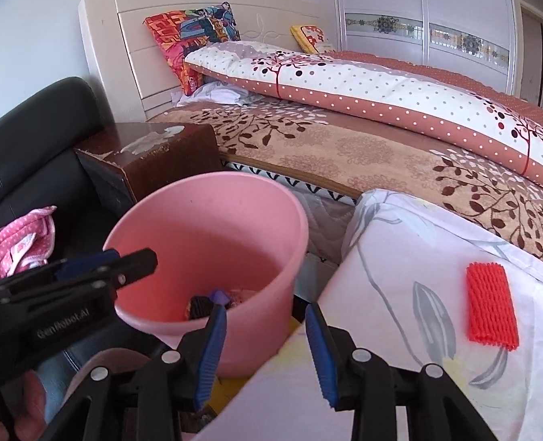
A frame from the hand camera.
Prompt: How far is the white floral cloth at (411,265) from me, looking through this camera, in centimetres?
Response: About 22.0 cm

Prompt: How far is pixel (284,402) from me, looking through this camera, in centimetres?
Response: About 13.4 cm

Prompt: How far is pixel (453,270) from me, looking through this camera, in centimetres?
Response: About 20.7 cm

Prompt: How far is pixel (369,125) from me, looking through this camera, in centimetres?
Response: About 47.3 cm

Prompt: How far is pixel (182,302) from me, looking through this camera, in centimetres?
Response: About 36.5 cm

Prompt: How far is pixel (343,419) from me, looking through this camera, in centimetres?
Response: About 12.2 cm

